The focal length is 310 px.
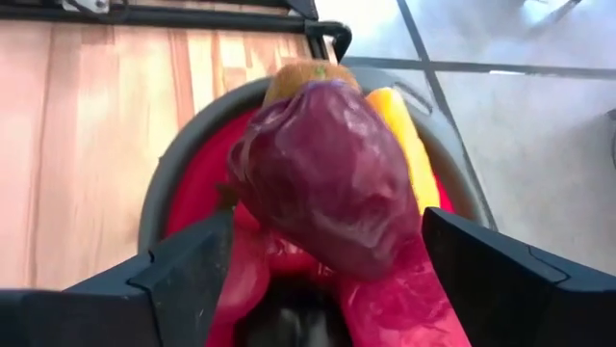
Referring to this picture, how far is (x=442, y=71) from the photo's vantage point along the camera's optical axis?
192.6 cm

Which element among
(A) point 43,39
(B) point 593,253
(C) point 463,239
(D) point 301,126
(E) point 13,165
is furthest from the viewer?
(B) point 593,253

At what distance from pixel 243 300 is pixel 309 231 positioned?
0.142 ft

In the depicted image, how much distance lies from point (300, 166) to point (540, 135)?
2.363m

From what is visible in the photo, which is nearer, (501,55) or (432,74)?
(432,74)

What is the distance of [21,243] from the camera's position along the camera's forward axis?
30.6cm

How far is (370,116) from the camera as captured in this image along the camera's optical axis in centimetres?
11.2

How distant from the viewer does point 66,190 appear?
0.334 meters

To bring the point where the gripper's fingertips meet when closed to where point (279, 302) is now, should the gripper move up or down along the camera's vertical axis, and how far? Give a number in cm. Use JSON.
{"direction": "down", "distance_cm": 3.9}

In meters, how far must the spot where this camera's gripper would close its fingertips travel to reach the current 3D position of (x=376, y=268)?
0.025

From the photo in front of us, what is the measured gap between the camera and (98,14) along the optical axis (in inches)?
15.82

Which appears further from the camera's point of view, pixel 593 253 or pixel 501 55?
pixel 501 55

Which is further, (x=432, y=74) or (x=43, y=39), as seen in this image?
(x=432, y=74)

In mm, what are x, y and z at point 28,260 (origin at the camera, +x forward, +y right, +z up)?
(302, -270, -86)

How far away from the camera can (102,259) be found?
0.319 m

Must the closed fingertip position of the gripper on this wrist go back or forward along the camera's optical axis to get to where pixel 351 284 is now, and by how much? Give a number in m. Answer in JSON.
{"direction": "forward", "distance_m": 0.027}

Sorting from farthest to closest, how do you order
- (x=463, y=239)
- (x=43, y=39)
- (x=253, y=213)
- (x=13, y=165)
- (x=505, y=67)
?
(x=505, y=67), (x=43, y=39), (x=13, y=165), (x=253, y=213), (x=463, y=239)

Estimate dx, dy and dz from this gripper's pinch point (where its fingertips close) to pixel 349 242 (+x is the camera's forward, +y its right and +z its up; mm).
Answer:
(3, 5, -7)

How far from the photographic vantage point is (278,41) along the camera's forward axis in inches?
19.27

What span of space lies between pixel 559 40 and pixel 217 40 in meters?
3.058

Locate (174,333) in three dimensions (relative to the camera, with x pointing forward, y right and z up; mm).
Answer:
(68, -29, -35)

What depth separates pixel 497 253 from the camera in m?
0.072

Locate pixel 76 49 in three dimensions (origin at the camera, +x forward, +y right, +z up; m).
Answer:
(0.396, -0.293, 0.156)

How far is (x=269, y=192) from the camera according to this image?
0.366 ft

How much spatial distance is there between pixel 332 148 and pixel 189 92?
14.48 inches

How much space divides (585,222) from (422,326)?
224.2 cm

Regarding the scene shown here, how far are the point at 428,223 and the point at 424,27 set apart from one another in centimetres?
230.8
